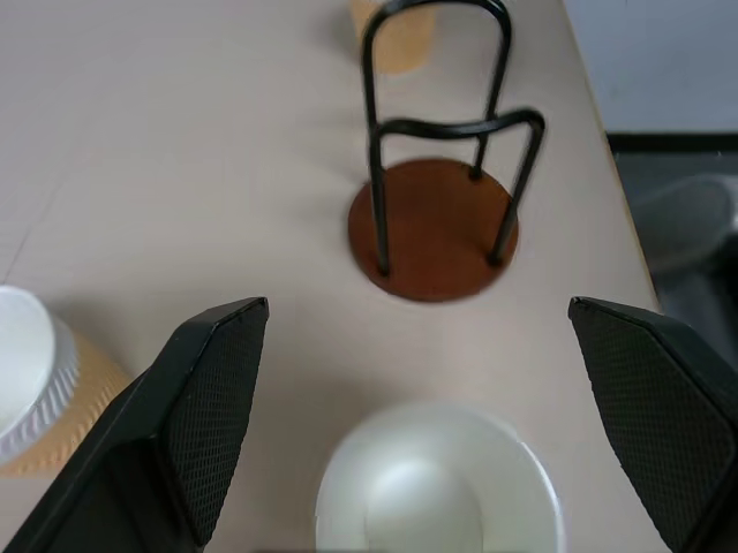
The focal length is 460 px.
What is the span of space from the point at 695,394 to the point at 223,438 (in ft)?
0.24

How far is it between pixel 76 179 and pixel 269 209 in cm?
14.7

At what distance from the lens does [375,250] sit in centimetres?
27.5

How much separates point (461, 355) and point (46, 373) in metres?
0.19

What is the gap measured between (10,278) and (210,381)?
0.30 meters

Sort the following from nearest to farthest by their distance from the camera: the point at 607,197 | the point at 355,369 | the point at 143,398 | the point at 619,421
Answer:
the point at 143,398 < the point at 619,421 < the point at 355,369 < the point at 607,197

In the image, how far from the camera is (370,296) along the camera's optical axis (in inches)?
10.52

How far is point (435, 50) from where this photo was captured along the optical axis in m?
0.36

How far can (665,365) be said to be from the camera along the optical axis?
70 millimetres

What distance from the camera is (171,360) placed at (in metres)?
0.07

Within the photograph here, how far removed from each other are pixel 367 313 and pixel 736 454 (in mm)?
211

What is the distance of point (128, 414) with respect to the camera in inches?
2.36

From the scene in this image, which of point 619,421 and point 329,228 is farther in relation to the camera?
point 329,228

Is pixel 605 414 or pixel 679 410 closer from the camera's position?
pixel 679 410

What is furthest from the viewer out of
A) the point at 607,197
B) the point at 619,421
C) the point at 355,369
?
the point at 607,197

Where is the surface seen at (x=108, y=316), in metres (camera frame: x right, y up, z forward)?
(-0.155, -0.023, 0.269)

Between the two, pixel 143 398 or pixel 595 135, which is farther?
pixel 595 135

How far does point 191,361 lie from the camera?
6.7cm

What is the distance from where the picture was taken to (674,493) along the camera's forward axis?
0.224ft

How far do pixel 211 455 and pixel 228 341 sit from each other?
19 mm

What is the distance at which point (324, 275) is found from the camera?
10.79 inches

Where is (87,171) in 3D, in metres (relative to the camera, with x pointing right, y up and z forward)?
(-0.203, 0.077, 0.323)

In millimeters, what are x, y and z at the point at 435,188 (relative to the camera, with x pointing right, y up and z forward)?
(43, 58, 294)
